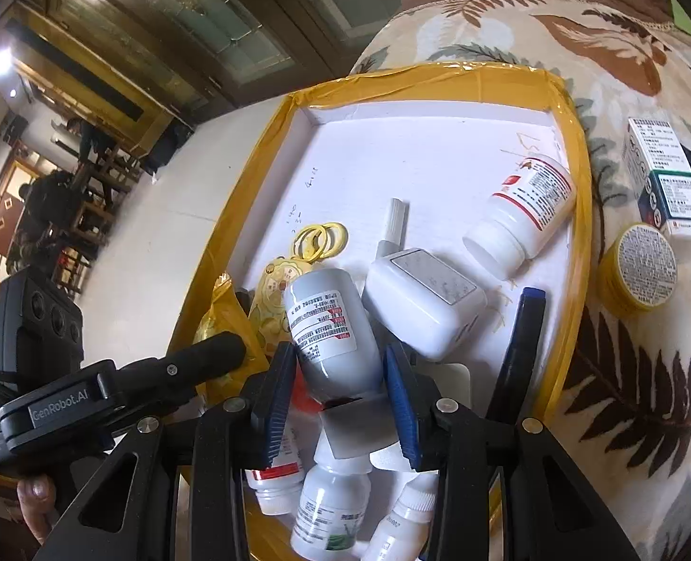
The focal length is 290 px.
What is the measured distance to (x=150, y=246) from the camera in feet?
5.161

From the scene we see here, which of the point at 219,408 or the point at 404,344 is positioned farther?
the point at 404,344

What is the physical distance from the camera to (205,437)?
61 mm

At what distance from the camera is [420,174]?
0.177 m

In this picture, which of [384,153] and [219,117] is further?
[219,117]

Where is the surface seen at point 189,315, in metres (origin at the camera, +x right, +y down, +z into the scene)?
(-0.117, 0.027, 0.197)

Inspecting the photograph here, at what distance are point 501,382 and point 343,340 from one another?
72mm

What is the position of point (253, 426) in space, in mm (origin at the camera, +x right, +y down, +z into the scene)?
(-25, 41, 72)

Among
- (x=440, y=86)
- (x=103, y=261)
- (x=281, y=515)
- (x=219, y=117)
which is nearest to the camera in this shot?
(x=281, y=515)

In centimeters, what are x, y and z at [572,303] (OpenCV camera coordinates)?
(8.4, 0.8, 8.5)

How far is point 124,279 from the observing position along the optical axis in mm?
1684

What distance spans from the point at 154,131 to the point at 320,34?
1.862 meters

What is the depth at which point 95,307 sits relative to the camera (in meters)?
2.007

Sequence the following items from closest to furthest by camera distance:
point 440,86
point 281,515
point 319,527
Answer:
point 319,527 → point 281,515 → point 440,86

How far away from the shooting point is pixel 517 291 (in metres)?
0.127

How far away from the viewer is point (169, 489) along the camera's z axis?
50 mm

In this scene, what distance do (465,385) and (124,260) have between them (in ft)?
8.199

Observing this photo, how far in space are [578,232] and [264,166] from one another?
220 millimetres

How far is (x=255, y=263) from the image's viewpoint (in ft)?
0.738

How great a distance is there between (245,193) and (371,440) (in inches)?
7.62

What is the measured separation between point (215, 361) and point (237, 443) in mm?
68

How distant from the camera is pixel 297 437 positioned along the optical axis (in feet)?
0.509

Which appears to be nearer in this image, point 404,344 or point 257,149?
point 404,344
